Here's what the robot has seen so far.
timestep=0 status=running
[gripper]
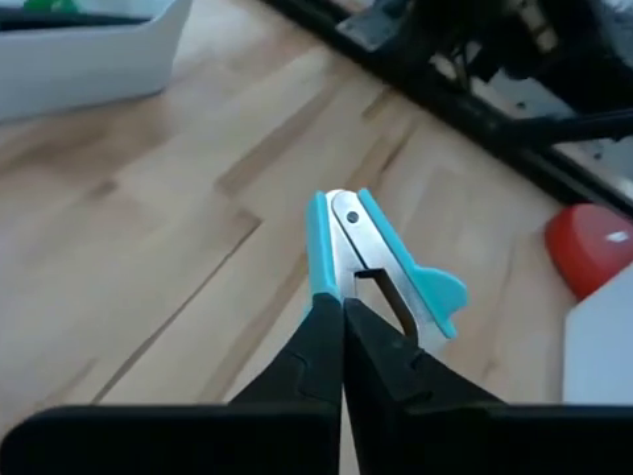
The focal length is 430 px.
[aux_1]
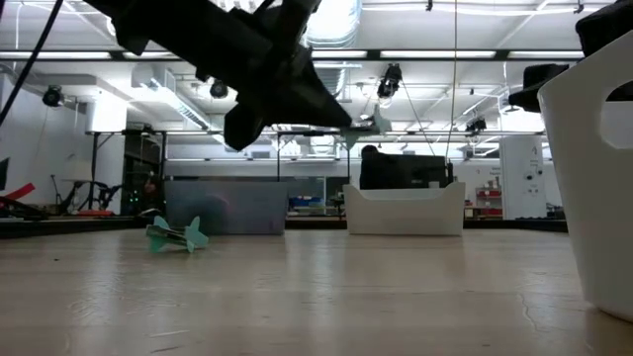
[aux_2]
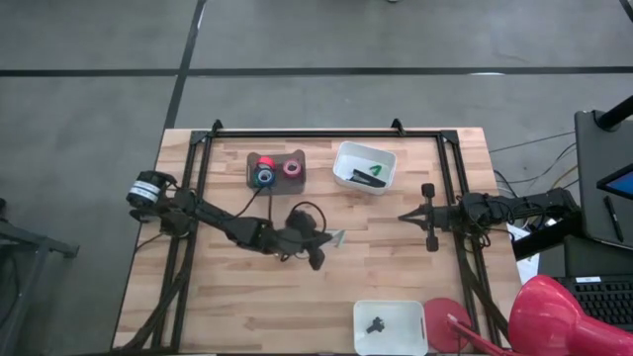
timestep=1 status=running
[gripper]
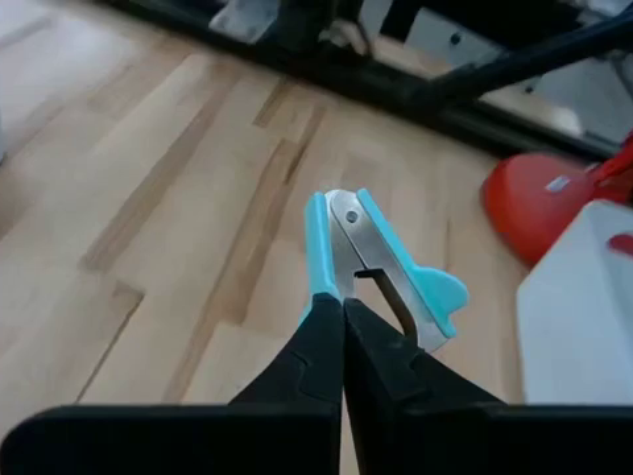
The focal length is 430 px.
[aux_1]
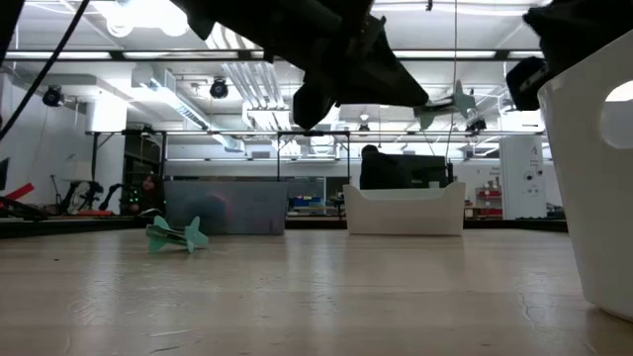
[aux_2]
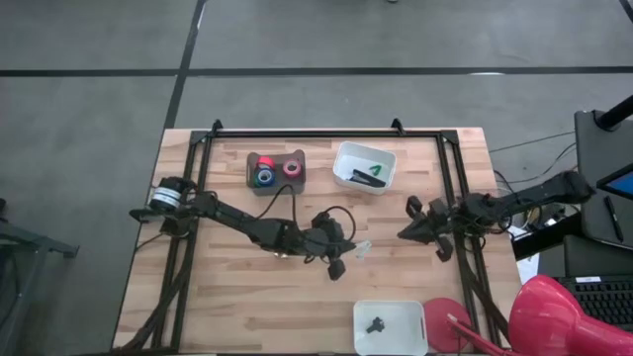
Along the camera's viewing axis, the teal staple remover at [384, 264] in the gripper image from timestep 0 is 0.130m out.
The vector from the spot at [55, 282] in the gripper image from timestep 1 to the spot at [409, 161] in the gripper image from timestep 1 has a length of 0.293m.
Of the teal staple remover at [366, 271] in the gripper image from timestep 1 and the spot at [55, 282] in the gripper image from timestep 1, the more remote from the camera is the spot at [55, 282] in the gripper image from timestep 1.
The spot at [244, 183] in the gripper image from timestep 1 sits 0.312m from the camera.
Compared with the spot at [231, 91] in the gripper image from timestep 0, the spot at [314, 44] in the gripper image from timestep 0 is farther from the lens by 0.113m.
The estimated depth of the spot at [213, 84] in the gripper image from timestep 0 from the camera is 0.352m.
